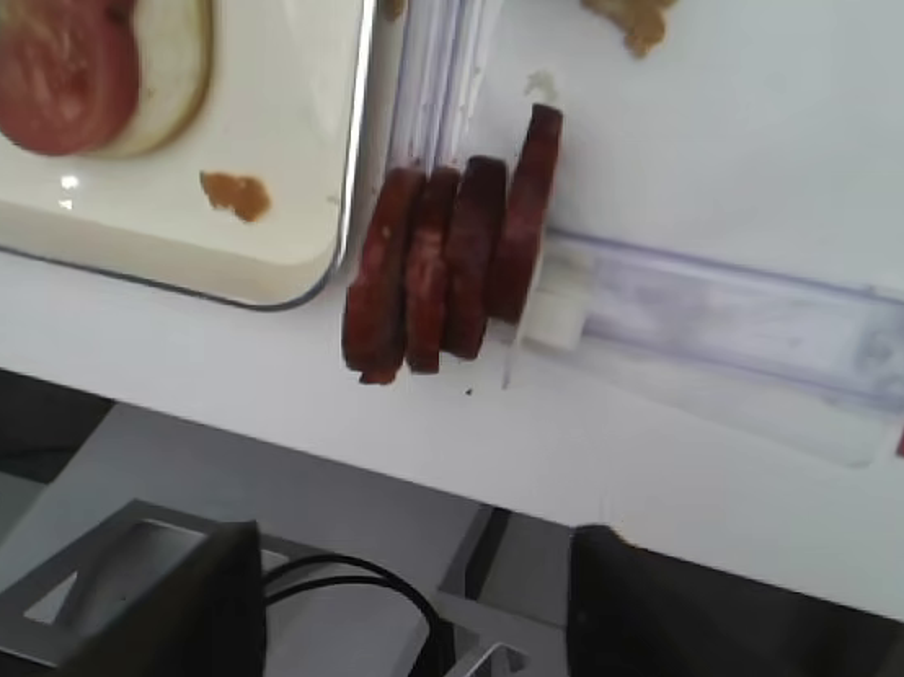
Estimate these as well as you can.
To slide the brown crumb @ (243, 196) horizontally in the image until it touches the tomato @ (59, 74), which way does the brown crumb @ (243, 196) move, left or right?
Answer:
Left
Would a gripper moving from the brown crumb @ (243, 196) to the tomato @ (59, 74) need to go rightward in the frame?
Answer:
No
